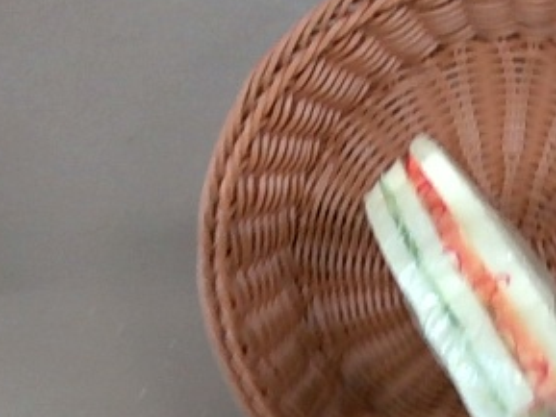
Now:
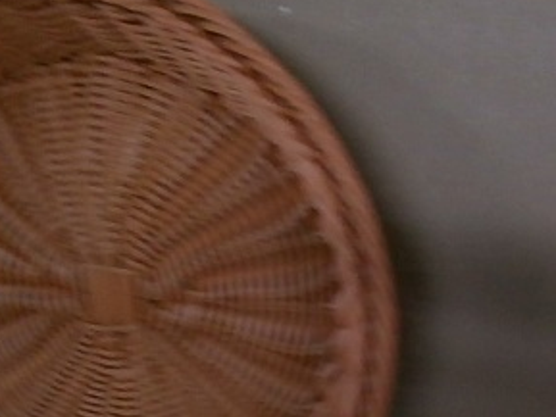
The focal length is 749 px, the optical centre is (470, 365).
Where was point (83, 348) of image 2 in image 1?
hidden
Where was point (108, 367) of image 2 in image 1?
hidden
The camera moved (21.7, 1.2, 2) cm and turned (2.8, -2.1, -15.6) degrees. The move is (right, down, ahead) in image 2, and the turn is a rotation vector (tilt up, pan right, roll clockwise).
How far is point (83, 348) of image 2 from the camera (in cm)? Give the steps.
Match in image 1: hidden, so can't triangulate
Depth: about 38.1 cm
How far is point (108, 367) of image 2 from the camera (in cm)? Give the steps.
Match in image 1: hidden, so can't triangulate
Depth: about 38.2 cm
